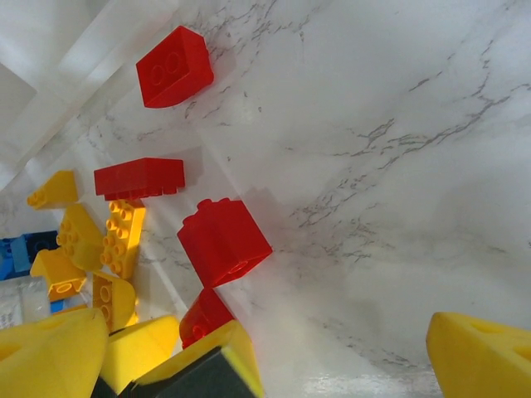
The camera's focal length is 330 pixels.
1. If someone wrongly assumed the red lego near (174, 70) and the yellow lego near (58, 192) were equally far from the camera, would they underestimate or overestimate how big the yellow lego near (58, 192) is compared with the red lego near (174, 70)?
underestimate
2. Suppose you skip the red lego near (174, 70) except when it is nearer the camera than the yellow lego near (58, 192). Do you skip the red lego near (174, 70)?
no
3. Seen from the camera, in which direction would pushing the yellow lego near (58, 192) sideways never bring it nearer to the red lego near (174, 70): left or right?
left
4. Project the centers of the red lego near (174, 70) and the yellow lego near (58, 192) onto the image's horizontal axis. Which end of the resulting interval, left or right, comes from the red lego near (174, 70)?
right
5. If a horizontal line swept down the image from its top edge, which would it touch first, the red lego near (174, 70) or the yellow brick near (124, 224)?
the red lego
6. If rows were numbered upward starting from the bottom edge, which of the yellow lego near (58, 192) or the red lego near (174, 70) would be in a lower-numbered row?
the yellow lego
